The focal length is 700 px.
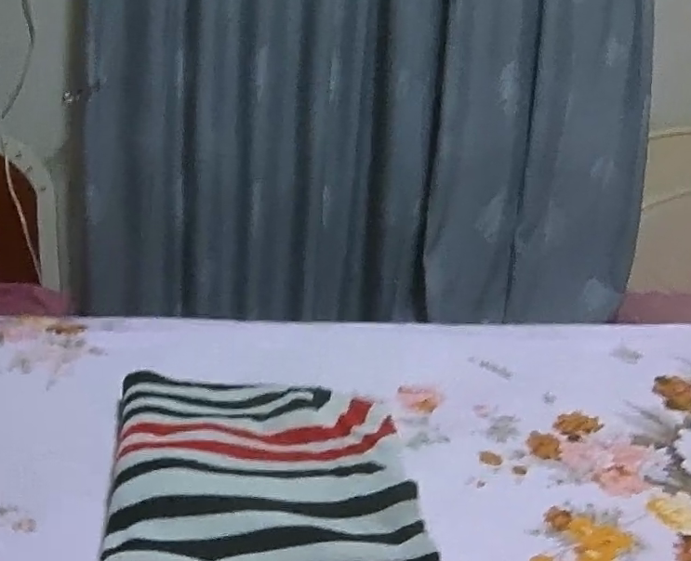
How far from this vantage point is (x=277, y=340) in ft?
2.78

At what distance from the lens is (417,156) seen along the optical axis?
186.1 centimetres

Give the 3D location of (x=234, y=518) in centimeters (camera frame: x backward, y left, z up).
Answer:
(-44.4, 7.4, -15.8)

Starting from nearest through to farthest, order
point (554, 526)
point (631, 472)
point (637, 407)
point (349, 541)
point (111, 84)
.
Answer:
point (349, 541), point (554, 526), point (631, 472), point (637, 407), point (111, 84)

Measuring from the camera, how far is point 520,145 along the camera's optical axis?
186.4 centimetres

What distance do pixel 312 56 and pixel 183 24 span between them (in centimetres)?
34.6

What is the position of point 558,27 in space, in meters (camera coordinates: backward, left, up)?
(-1.812, -0.595, 0.731)

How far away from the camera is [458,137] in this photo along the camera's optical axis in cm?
182.9

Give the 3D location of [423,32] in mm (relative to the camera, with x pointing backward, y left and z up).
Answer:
(-1790, -214, 675)

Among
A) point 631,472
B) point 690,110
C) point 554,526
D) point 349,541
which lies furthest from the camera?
point 690,110

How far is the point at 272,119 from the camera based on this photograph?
71.64 inches

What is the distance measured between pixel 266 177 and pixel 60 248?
60.1 centimetres

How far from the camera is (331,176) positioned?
188.3 cm

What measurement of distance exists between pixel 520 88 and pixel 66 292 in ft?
4.50

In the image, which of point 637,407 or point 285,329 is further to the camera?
point 285,329

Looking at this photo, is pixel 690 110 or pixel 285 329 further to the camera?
pixel 690 110

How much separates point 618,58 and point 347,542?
6.026ft

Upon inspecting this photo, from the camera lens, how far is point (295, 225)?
190.4cm

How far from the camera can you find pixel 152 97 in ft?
5.73

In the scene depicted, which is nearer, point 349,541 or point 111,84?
point 349,541

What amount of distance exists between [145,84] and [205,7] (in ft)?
0.85

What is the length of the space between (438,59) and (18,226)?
48.09 inches

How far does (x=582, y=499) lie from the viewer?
0.56 metres
